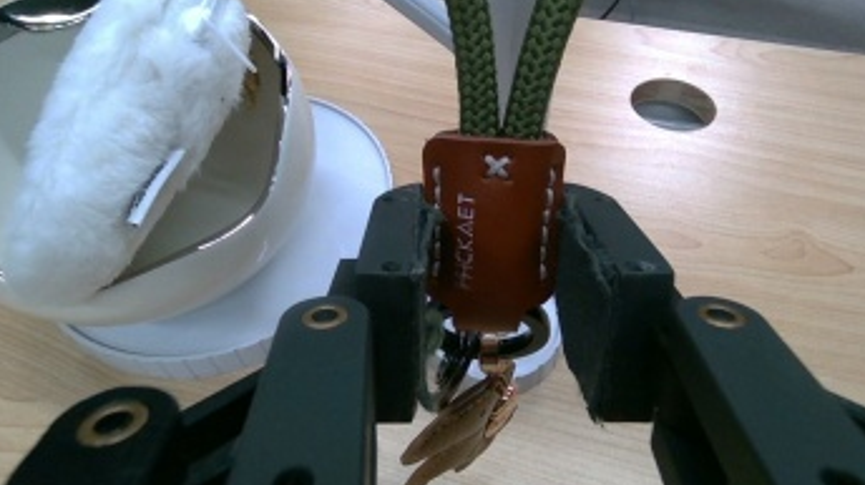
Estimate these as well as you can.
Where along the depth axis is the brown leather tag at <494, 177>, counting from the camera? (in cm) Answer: about 8 centimeters
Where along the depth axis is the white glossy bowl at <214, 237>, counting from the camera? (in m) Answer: about 0.18 meters
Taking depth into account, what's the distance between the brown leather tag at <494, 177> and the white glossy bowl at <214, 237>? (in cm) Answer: about 13 centimeters
